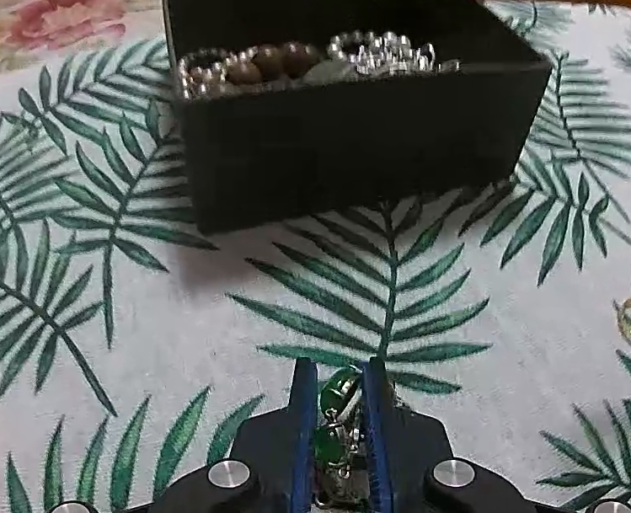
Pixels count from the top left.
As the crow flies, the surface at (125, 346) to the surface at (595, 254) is 17 centimeters.
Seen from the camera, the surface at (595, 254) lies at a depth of 18 centimeters.
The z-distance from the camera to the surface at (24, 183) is 19 centimeters.
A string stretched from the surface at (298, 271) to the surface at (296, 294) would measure 1 centimeter.
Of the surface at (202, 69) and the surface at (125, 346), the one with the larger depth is the surface at (202, 69).
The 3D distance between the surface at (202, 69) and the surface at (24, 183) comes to 10 centimeters.
